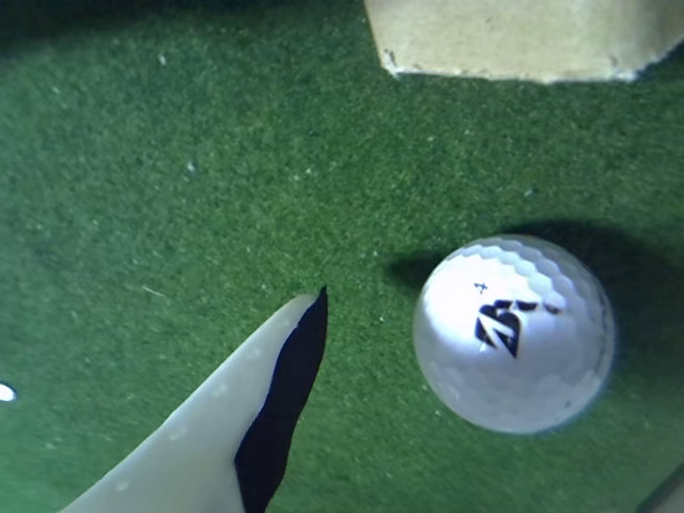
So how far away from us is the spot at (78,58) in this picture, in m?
0.098 m
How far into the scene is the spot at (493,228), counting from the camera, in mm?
119 mm
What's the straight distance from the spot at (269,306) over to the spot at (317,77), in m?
0.073 m
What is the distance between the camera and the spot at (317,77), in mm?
100 mm
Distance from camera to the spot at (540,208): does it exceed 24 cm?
No
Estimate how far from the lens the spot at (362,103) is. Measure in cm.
10.3 cm
